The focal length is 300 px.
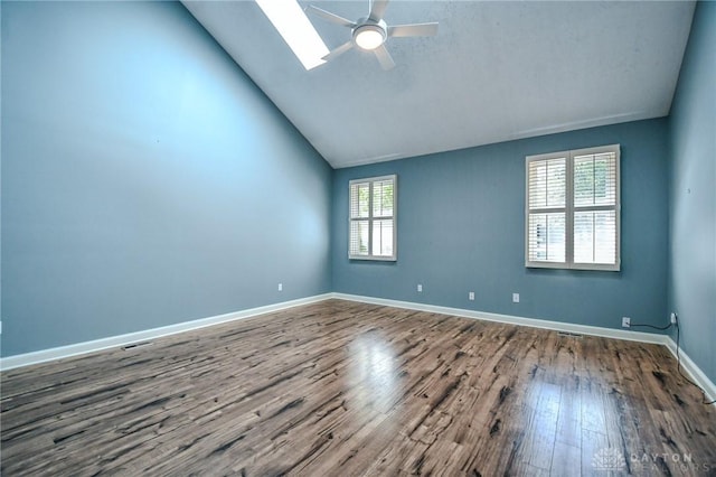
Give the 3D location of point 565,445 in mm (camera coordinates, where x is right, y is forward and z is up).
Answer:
(1197, 1713, -1191)

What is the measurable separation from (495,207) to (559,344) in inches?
79.9

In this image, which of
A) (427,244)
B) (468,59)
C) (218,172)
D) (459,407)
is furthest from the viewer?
(427,244)

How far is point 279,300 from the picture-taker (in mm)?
5129

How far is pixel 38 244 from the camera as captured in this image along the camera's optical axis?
9.34ft

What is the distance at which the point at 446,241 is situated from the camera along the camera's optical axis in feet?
16.3

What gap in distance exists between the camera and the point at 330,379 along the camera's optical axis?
2.53 m

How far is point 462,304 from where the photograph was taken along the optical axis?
15.7 feet

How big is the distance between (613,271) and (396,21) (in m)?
4.00

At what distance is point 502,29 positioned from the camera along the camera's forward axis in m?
3.17

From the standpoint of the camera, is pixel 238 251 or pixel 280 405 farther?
pixel 238 251

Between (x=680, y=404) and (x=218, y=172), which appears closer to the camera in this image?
(x=680, y=404)

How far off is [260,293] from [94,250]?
220 centimetres

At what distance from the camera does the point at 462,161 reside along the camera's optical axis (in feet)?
15.9

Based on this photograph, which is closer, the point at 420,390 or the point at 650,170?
the point at 420,390

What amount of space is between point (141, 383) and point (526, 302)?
459 cm

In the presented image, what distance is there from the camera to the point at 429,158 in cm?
521

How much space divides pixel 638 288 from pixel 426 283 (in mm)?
2704

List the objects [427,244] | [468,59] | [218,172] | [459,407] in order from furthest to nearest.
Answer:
[427,244] → [218,172] → [468,59] → [459,407]

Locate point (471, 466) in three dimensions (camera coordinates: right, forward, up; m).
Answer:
(0.59, 1.53, -1.17)

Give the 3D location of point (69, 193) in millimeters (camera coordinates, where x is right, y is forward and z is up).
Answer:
(-2936, 3025, 462)

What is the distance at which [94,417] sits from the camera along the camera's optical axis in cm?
198

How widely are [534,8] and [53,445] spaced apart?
16.5ft
